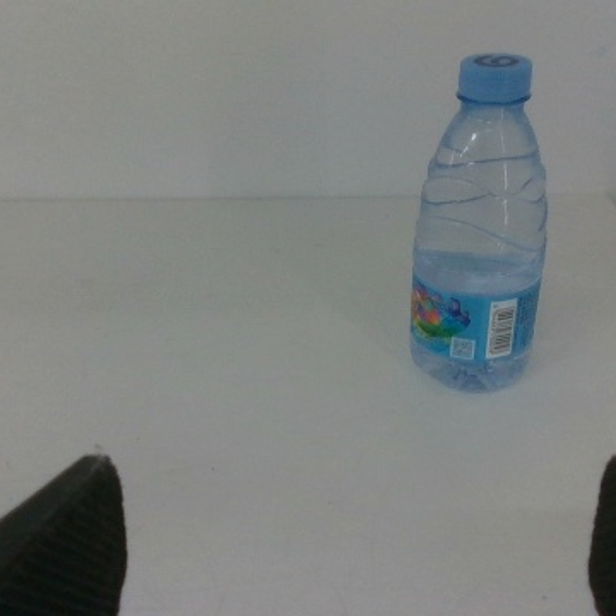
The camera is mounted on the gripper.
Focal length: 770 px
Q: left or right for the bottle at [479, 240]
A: right
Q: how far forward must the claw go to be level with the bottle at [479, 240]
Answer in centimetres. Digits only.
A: 24.8
